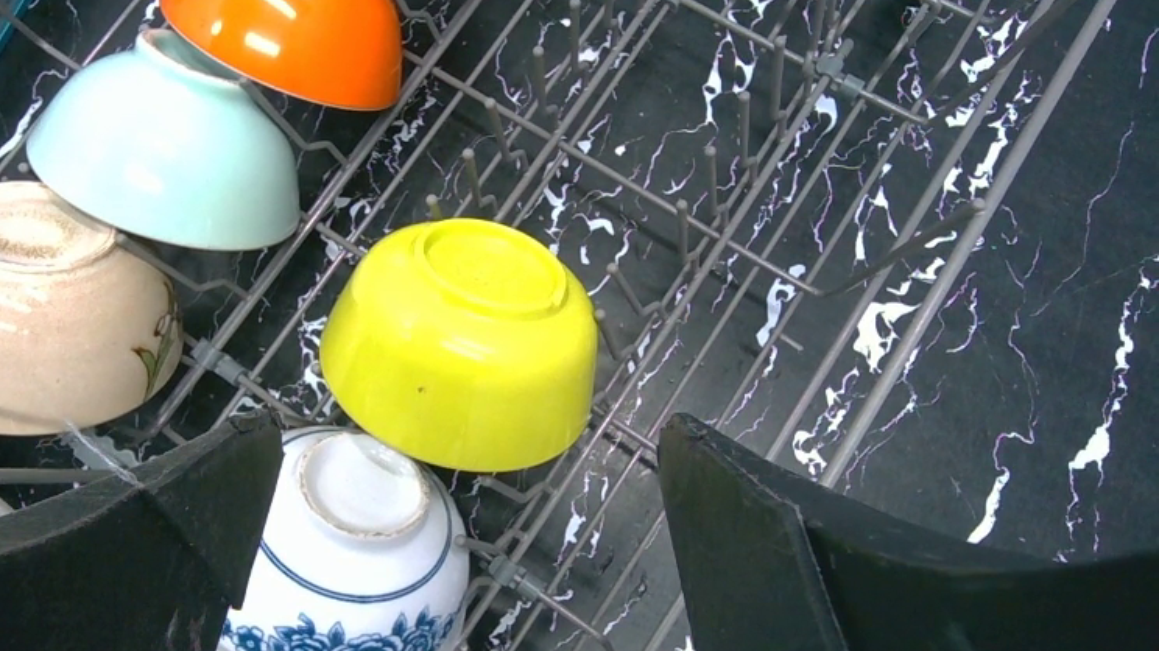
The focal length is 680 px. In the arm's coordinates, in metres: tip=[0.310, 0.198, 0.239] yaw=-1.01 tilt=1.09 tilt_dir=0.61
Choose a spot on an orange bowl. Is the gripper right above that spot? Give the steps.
Orange bowl: at (293, 25)
Going straight down, the gripper lands at: (495, 453)
Gap right in the picture ≈ -0.088 m
Gap up in the picture ≈ 0.185 m
Picture right, in the arm's axes = (cos(yaw), sin(yaw)) = (cos(-1.01), sin(-1.01)) = (0.532, -0.847)
Picture up, in the arm's axes = (-sin(yaw), cos(yaw)) = (0.847, 0.532)
Move = gap right × picture right + gap up × picture up = -0.088 × (0.532, -0.847) + 0.185 × (0.847, 0.532) = (0.110, 0.173) m
New position = tip + move = (0.310, 0.198) + (0.110, 0.173) = (0.420, 0.371) m
Length of the move = √(0.110² + 0.173²) = 0.205 m
Lined up (within 0.02 m)? 0.205 ≥ 0.02, so no
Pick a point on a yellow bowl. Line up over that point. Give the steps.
Yellow bowl: at (458, 340)
Going straight down, the gripper lands at: (495, 453)
Gap right in the picture ≈ -0.010 m
Gap up in the picture ≈ 0.036 m
Picture right, in the arm's axes = (cos(yaw), sin(yaw)) = (cos(-1.01), sin(-1.01)) = (0.532, -0.847)
Picture up, in the arm's axes = (-sin(yaw), cos(yaw)) = (0.847, 0.532)
Move = gap right × picture right + gap up × picture up = -0.010 × (0.532, -0.847) + 0.036 × (0.847, 0.532) = (0.025, 0.028) m
New position = tip + move = (0.310, 0.198) + (0.025, 0.028) = (0.335, 0.226) m
Length of the move = √(0.025² + 0.028²) = 0.038 m
Already lined up (within 0.02 m)? 0.038 ≥ 0.02, so no
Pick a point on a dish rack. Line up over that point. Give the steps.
Dish rack: at (753, 225)
Going straight down, the gripper lands at: (495, 453)
Gap right in the picture ≈ 0.138 m
Gap up in the picture ≈ 0.137 m
Picture right, in the arm's axes = (cos(yaw), sin(yaw)) = (cos(-1.01), sin(-1.01)) = (0.532, -0.847)
Picture up, in the arm's axes = (-sin(yaw), cos(yaw)) = (0.847, 0.532)
Move = gap right × picture right + gap up × picture up = 0.138 × (0.532, -0.847) + 0.137 × (0.847, 0.532) = (0.189, -0.044) m
New position = tip + move = (0.310, 0.198) + (0.189, -0.044) = (0.499, 0.154) m
Length of the move = √(0.189² + (-0.044)²) = 0.194 m
Already lined up (within 0.02 m)? 0.194 ≥ 0.02, so no
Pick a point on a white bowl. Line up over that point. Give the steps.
White bowl: at (345, 628)
Going straight down, the gripper lands at: (495, 453)
Gap right in the picture ≈ -0.047 m
Gap up in the picture ≈ -0.057 m
Picture right, in the arm's axes = (cos(yaw), sin(yaw)) = (cos(-1.01), sin(-1.01)) = (0.532, -0.847)
Picture up, in the arm's axes = (-sin(yaw), cos(yaw)) = (0.847, 0.532)
Move = gap right × picture right + gap up × picture up = -0.047 × (0.532, -0.847) + (-0.057) × (0.847, 0.532) = (-0.073, 0.009) m
New position = tip + move = (0.310, 0.198) + (-0.073, 0.009) = (0.237, 0.207) m
Length of the move = √((-0.073)² + 0.009²) = 0.074 m
Already lined up (within 0.02 m)? 0.074 ≥ 0.02, so no
